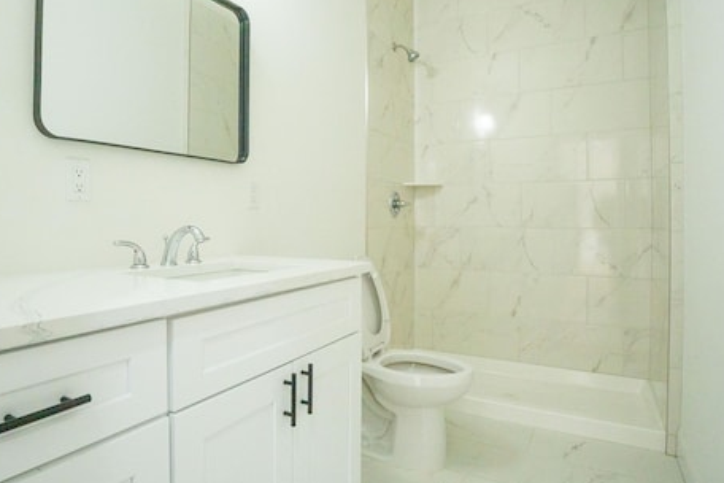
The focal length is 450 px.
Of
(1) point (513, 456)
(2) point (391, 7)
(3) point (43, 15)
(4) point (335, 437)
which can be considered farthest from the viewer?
(2) point (391, 7)

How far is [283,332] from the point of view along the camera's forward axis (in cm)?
103

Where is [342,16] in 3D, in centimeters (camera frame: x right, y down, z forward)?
(-11, -111, 216)

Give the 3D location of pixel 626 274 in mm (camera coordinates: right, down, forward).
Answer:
(1430, 171, 2673)

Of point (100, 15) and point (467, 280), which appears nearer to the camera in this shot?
point (100, 15)

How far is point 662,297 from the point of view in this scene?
7.75 feet

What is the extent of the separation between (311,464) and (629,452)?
5.42 feet

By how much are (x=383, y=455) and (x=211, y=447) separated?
1.31 meters

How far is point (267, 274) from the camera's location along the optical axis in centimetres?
112

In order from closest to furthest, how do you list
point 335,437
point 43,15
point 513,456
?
point 43,15
point 335,437
point 513,456

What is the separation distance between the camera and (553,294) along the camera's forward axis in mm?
2824

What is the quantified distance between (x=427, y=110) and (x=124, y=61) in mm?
2218

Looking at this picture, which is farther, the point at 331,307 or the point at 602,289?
the point at 602,289

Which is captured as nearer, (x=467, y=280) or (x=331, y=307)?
(x=331, y=307)

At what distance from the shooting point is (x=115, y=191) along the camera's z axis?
1139mm

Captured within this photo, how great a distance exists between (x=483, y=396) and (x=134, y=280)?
210 centimetres

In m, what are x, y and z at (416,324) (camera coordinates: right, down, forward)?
(0.35, 0.55, 3.08)

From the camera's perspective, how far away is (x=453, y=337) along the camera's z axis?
119 inches

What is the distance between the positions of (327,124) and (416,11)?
1522 millimetres

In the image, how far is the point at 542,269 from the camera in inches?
112

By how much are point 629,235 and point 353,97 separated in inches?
66.8

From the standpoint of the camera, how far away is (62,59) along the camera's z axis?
1.00 metres

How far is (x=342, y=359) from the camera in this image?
1.29 meters
